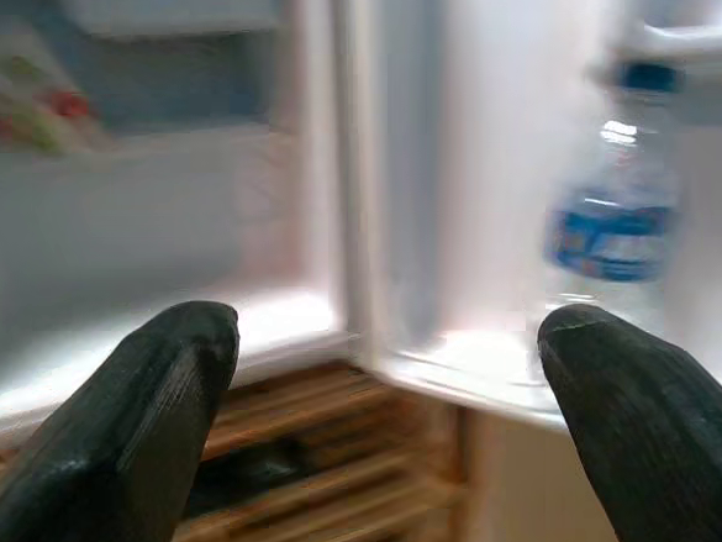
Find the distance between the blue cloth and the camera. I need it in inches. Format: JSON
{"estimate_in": null}
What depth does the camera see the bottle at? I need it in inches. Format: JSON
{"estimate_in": 10.7}
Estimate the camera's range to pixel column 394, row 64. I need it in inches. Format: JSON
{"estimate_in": 11.7}
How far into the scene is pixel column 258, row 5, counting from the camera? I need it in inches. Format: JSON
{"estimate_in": 16.8}
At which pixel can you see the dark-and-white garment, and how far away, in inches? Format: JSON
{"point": null, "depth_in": null}
